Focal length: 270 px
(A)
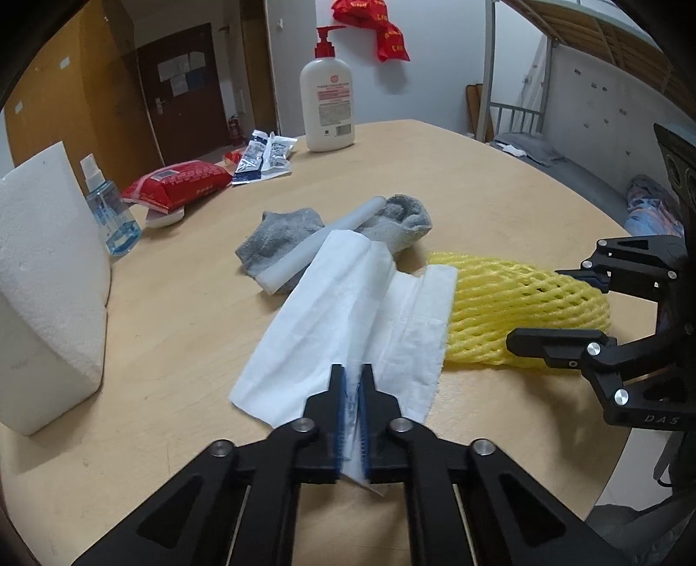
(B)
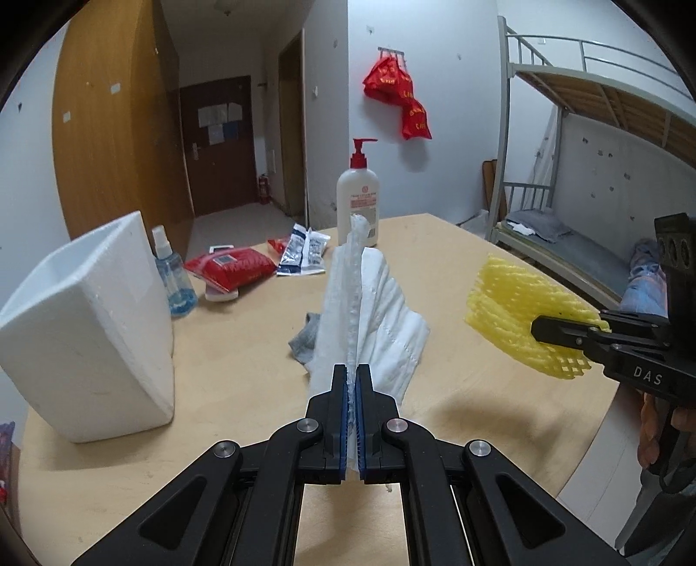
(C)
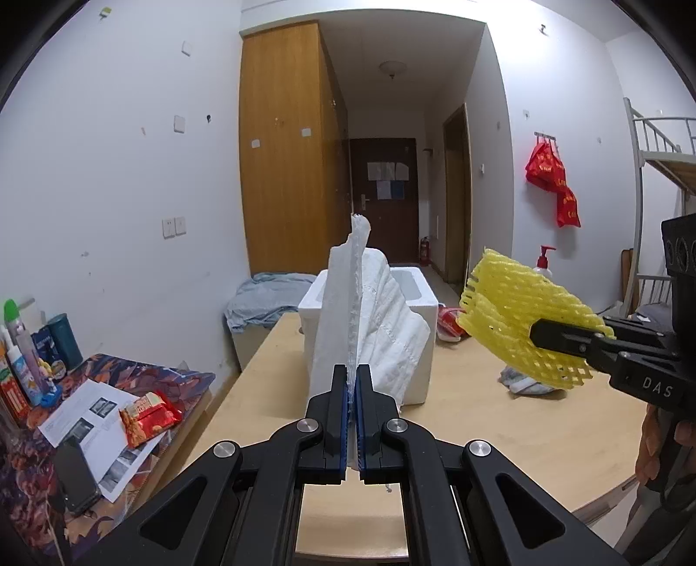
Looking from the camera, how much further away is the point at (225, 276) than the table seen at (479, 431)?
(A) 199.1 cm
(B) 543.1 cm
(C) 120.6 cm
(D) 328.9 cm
C
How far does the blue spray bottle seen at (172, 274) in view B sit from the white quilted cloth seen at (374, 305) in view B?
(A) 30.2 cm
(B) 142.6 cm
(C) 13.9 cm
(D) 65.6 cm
A
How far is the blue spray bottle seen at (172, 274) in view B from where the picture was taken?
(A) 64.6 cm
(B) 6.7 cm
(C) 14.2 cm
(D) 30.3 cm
D
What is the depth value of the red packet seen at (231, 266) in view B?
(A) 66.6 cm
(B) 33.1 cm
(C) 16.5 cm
B
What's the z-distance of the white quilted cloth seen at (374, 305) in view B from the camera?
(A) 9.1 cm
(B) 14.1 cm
B
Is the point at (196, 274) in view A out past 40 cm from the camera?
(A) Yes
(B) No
B
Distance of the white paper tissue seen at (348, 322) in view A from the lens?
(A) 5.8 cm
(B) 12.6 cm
B
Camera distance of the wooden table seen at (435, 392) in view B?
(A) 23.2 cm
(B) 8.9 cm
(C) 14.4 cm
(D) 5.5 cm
A
